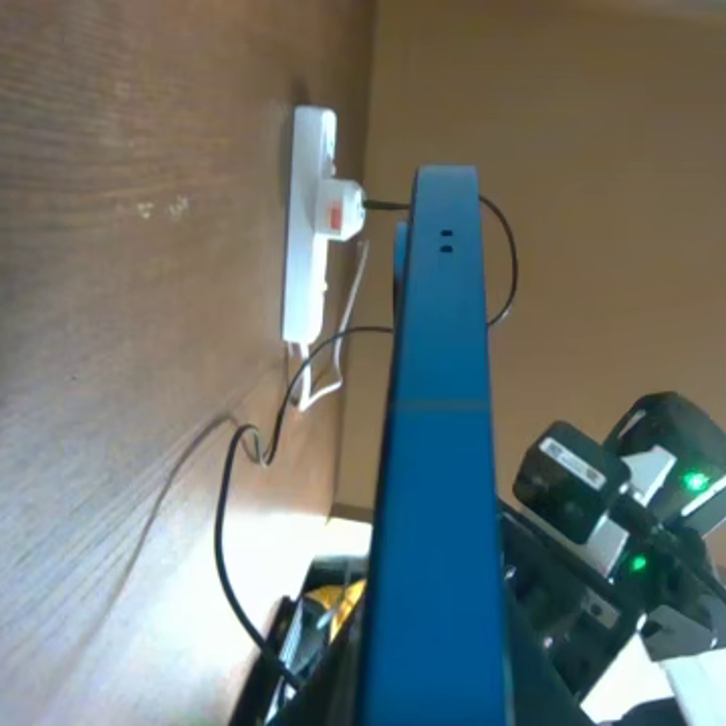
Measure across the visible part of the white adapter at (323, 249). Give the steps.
Physical size ~ 19.8 cm
Endpoints: (321, 328), (329, 110)
Apparent size = sqrt((329 - 321)**2 + (328 - 110)**2) = 218 px
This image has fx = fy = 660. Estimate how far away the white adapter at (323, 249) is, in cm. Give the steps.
Distance = focal length * physical size / apparent size = 660 * 19.8 / 218 = 59.9 cm
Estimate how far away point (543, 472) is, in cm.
29.9
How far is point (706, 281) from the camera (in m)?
0.96
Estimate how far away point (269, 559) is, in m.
0.65
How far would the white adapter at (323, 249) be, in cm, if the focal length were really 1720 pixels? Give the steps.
Distance = focal length * physical size / apparent size = 1720 * 19.8 / 218 = 156.2 cm
